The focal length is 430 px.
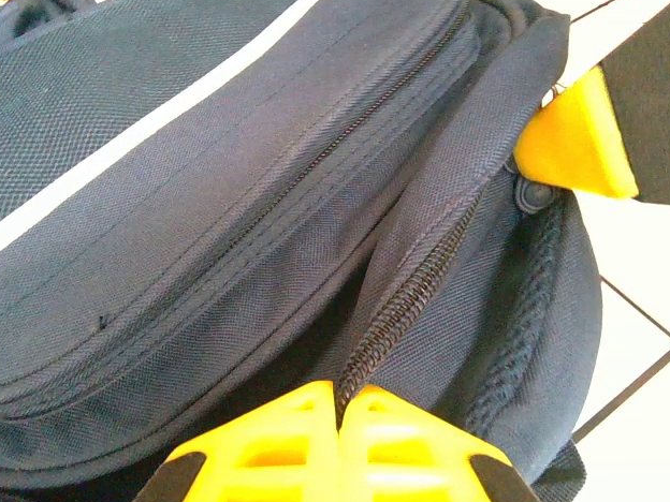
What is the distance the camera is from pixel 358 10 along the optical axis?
168mm

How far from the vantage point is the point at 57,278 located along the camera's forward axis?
0.389 ft

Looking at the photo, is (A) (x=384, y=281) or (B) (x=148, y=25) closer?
(A) (x=384, y=281)

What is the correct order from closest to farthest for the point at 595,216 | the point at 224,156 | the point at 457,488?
the point at 457,488 < the point at 224,156 < the point at 595,216

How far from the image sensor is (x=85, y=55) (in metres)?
0.16

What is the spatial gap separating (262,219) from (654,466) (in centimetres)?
18.0

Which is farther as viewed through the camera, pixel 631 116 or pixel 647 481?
pixel 647 481

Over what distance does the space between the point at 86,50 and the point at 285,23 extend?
0.252 feet

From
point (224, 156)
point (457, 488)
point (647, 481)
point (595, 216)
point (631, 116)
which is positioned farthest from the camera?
point (595, 216)

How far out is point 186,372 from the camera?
0.370ft

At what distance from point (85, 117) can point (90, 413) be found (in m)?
0.10

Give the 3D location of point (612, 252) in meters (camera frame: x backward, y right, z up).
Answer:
(-0.219, 0.144, -0.001)

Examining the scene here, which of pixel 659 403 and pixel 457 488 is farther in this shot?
pixel 659 403

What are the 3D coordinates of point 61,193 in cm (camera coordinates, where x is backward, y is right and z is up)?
(-13.4, -8.7, 1.8)

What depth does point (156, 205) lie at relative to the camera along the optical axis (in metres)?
0.13

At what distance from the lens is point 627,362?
7.48 inches

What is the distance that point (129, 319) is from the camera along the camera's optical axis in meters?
0.11

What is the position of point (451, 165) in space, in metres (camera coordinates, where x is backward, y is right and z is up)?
(-0.109, 0.030, 0.022)

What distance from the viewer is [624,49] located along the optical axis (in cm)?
9.3

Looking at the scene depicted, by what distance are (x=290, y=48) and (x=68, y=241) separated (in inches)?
4.09

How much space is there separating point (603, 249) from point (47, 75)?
0.859ft

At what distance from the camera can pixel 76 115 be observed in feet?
0.48

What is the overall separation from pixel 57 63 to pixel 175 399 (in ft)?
0.43
